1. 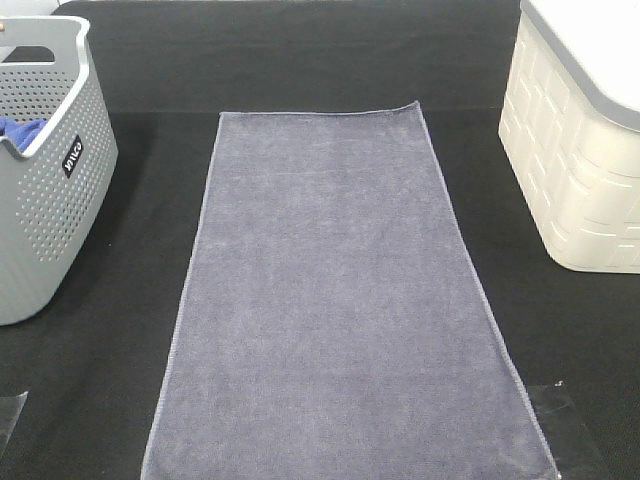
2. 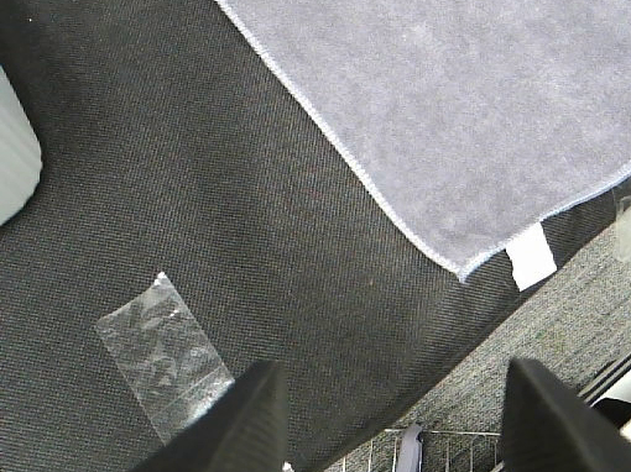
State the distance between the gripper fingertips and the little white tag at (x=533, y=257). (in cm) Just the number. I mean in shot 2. 24.4
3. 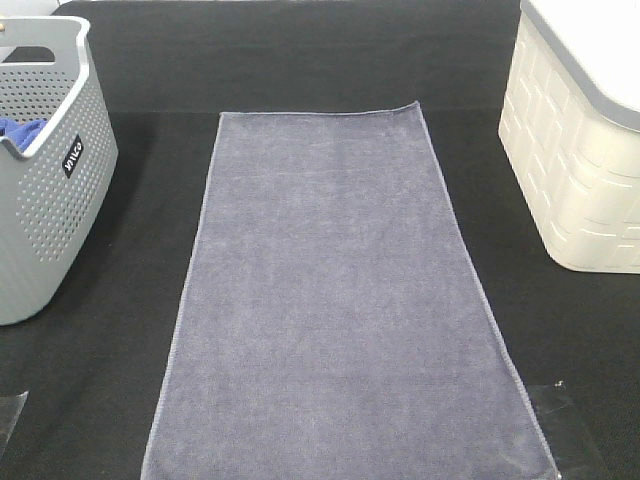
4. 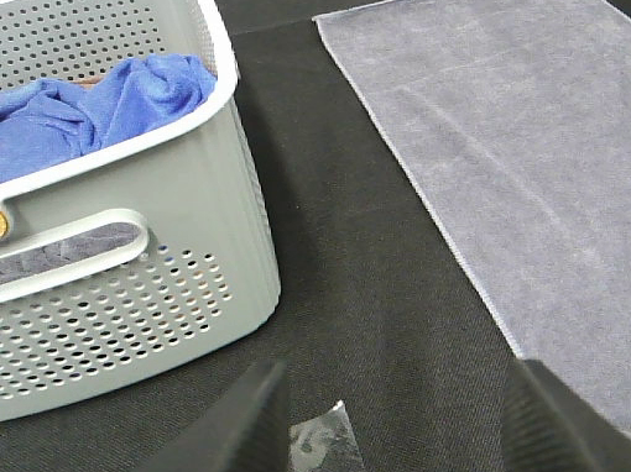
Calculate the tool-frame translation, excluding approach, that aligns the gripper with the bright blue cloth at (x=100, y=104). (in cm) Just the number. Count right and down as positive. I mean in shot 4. (-22.1, -0.4)
